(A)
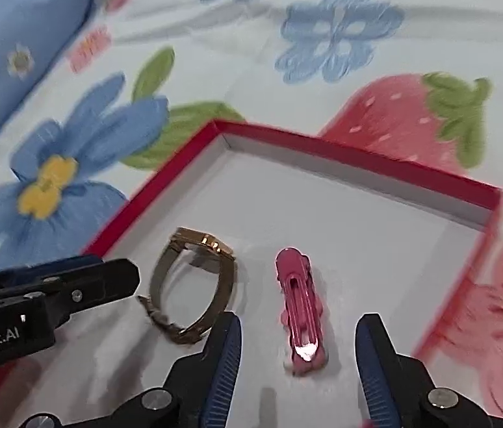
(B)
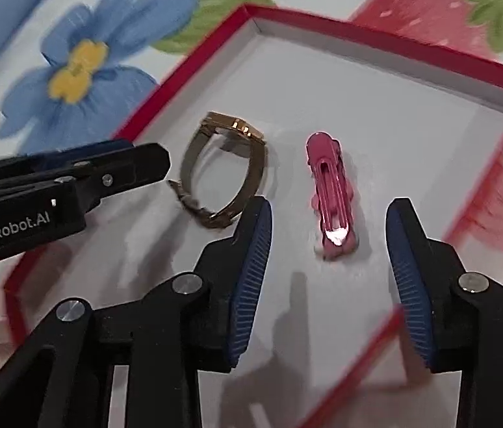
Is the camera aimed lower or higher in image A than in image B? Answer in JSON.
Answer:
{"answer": "higher"}
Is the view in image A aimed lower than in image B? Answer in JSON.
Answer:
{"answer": "no"}
